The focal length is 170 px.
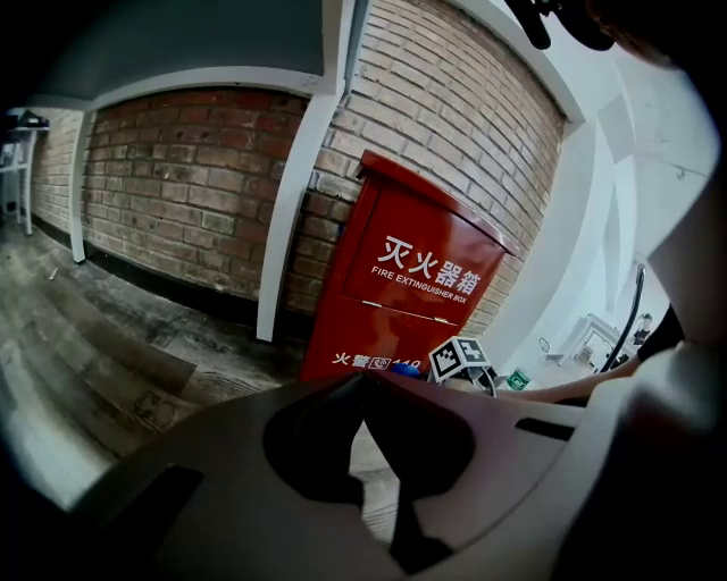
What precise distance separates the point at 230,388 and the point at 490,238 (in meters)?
0.664

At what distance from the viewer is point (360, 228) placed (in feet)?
0.802

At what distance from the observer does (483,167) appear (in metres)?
0.430

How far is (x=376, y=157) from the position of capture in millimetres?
194

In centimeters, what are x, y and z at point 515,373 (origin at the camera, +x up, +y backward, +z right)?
(-40.4, -60.1, 71.3)

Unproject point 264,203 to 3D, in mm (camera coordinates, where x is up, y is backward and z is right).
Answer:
(223, -390, -261)

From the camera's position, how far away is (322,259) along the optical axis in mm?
484

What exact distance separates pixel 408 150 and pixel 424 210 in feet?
0.983

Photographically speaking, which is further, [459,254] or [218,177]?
[218,177]

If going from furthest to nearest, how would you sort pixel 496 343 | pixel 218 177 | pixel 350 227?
pixel 496 343 > pixel 218 177 > pixel 350 227

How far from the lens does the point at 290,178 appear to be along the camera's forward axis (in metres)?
0.317

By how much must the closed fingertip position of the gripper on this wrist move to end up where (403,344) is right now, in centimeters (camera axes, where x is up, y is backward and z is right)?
(-7.2, -25.5, 8.2)

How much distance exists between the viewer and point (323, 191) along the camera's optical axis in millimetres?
406

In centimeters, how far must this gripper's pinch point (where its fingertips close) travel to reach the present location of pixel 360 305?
19.5

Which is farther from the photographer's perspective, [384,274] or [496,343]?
[496,343]

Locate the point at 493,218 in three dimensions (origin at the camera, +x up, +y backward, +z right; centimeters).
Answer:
(25.6, -51.5, 47.6)

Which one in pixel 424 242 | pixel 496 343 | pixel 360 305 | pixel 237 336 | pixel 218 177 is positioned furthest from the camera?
pixel 496 343

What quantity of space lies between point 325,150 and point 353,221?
294mm

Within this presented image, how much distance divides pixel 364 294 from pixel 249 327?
0.463 m

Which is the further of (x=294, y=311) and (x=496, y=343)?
(x=496, y=343)

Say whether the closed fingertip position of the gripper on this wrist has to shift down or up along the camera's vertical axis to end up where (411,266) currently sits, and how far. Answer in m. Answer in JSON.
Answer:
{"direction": "up", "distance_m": 0.091}

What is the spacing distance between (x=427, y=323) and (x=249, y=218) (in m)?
0.521

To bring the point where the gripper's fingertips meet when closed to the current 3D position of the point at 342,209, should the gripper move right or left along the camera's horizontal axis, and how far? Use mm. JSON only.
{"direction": "left", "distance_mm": 64}

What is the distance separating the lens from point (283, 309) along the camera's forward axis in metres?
0.527

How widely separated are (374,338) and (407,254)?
0.592 ft

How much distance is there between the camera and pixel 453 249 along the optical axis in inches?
10.91

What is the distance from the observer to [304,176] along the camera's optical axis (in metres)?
0.329
